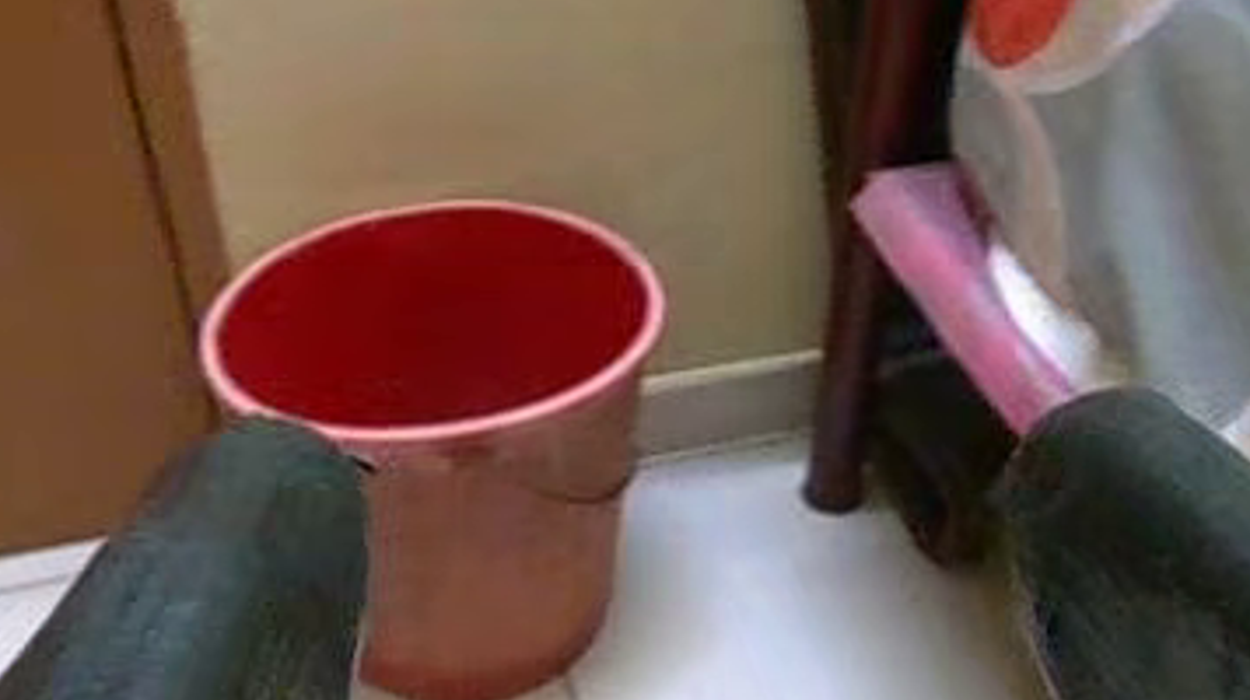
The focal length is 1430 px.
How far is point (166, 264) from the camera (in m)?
1.03
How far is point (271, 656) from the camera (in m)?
0.07
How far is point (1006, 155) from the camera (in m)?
0.83
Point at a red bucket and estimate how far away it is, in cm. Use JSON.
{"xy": [484, 453], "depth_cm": 85.7}
